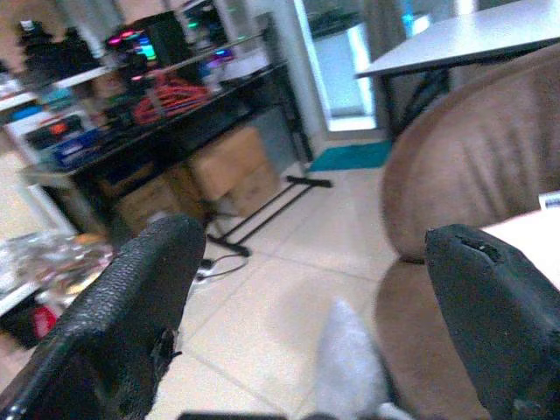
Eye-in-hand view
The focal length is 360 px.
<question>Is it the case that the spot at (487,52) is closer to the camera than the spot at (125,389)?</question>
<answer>no</answer>
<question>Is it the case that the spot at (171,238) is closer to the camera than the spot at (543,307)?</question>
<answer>no</answer>
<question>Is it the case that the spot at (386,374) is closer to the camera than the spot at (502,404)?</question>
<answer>no</answer>
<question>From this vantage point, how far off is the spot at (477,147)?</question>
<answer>28.2 inches</answer>
